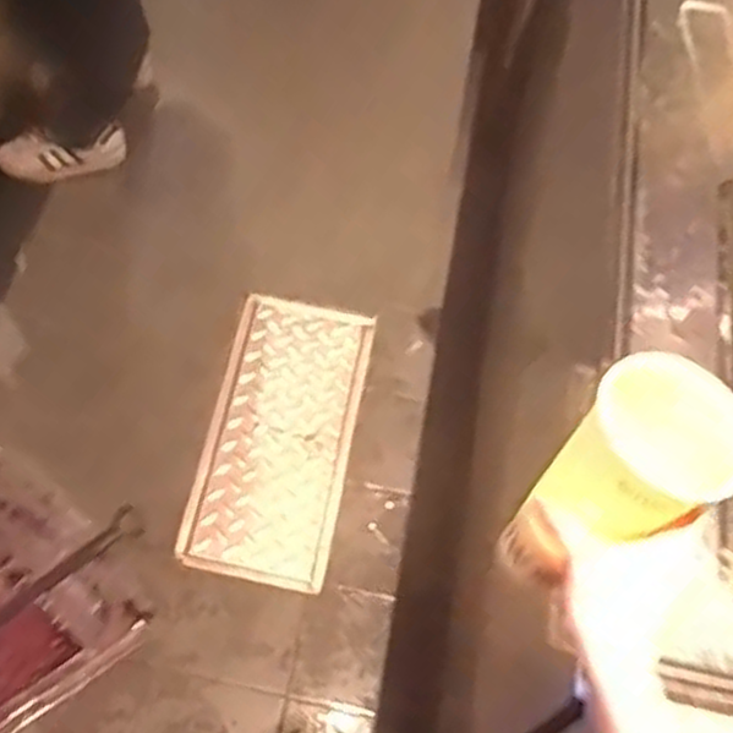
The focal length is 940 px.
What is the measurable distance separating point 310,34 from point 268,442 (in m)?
1.102

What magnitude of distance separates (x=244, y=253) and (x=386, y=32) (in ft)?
2.434

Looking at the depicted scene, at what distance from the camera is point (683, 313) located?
0.866 m

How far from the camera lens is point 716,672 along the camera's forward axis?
0.651 m

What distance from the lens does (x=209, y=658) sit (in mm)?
1356

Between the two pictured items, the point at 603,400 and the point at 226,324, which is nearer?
the point at 603,400

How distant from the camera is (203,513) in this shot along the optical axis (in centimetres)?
154.0

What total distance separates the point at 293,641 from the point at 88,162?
1.056 m

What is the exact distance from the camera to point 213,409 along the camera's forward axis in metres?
1.667

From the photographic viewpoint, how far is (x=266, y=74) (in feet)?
7.263

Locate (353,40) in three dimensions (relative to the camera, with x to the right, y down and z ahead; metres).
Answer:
(-0.044, -0.730, 2.312)

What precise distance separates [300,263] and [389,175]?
316mm

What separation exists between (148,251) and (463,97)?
79.2 cm

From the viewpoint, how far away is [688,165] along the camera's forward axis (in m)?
0.953

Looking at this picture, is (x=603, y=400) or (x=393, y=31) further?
(x=393, y=31)

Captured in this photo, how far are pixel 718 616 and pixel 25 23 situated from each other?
163.7 centimetres

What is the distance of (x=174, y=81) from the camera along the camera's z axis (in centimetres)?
211.8

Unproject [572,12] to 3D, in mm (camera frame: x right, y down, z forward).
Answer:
(369, -640, 1928)

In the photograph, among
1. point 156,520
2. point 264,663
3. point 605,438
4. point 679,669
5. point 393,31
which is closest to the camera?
point 605,438

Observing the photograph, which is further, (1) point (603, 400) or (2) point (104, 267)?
(2) point (104, 267)

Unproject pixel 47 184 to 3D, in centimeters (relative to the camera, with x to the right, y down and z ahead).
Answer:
(-63.1, -35.1, 185.8)

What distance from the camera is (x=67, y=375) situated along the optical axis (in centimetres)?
182.6

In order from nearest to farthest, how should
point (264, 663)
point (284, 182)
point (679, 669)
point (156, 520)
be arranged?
point (679, 669)
point (264, 663)
point (156, 520)
point (284, 182)
